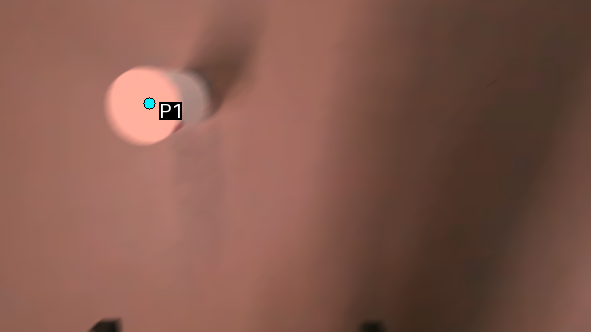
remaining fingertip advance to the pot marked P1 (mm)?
179
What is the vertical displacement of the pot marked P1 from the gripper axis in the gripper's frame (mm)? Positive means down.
-102
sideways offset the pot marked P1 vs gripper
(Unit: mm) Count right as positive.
-86
